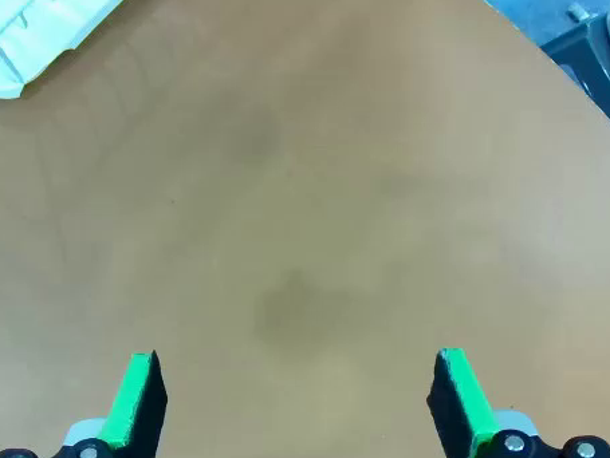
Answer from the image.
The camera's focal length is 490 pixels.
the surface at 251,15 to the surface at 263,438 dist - 295mm
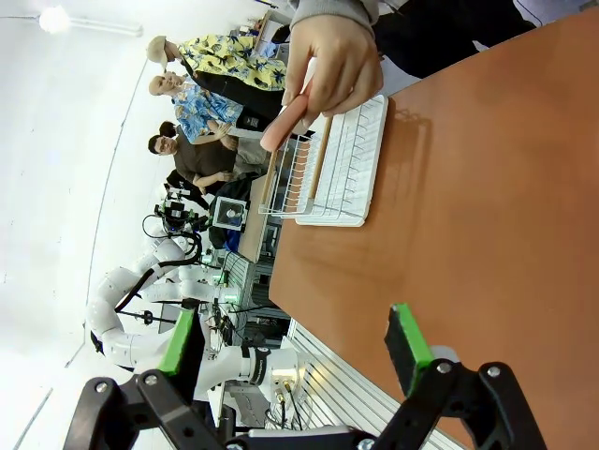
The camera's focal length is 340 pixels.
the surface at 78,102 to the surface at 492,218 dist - 5517mm
